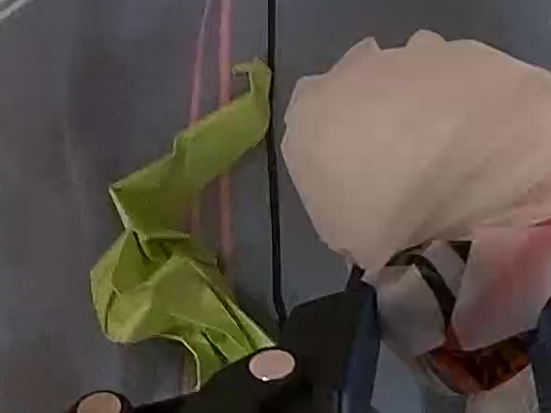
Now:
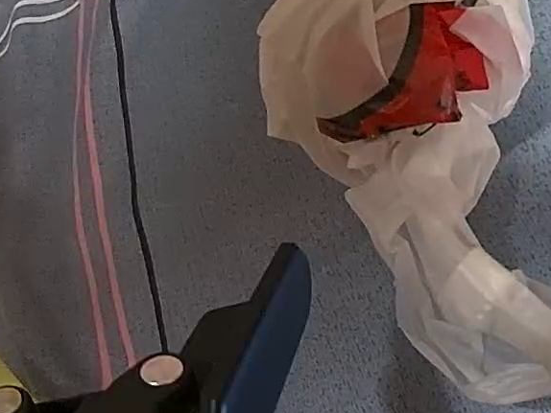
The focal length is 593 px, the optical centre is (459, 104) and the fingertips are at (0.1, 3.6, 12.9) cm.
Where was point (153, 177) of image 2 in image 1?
[295, 82]
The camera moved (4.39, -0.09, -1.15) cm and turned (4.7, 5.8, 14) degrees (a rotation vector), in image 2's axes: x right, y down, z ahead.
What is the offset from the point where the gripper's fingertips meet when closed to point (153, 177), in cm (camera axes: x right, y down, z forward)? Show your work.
In image 1: (295, 82)
Lens distortion: too large to triangulate
Depth by eye ≈ 20.7 cm
Right of the camera ≈ -11.9 cm
Down from the camera ≈ 2.9 cm
Offset = (right, down, depth) - fingertips = (-11.9, 2.9, 20.7) - (0.1, 3.6, 12.9) = (-12.0, -0.7, 7.8) cm
Between the fingers? no
